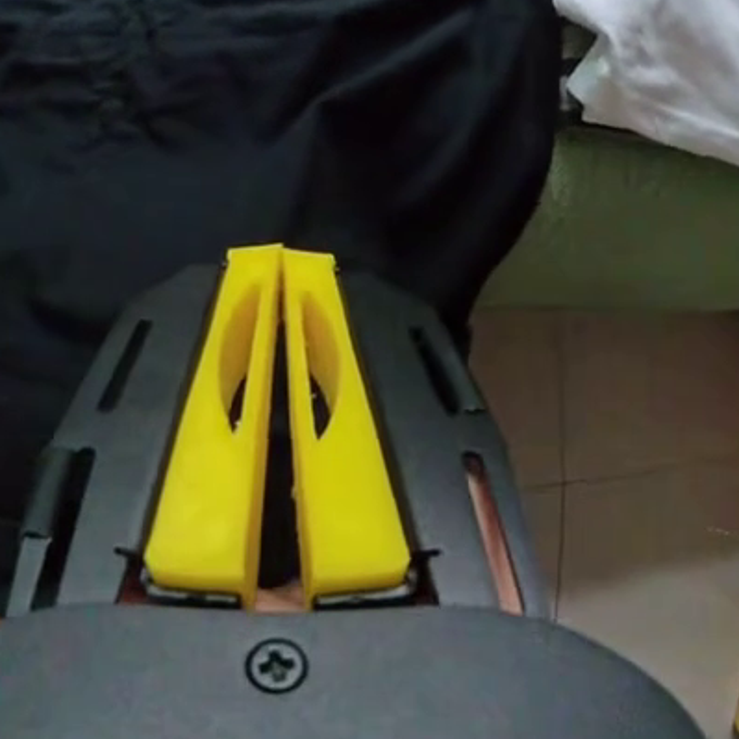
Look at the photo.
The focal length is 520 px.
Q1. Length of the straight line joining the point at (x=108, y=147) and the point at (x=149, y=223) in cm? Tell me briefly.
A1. It comes to 7.9 cm.

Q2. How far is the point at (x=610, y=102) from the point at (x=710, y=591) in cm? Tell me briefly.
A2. That's roughly 110.8 cm.

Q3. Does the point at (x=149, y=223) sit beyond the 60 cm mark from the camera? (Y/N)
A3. N

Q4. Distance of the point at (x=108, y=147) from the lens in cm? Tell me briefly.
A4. Roughly 30.6 cm.

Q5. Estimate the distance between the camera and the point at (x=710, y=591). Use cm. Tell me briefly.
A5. It's about 96.2 cm away.

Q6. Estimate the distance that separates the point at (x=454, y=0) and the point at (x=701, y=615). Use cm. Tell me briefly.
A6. It comes to 122.9 cm.

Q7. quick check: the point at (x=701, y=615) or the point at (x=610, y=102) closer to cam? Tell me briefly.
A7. Looks like the point at (x=610, y=102).

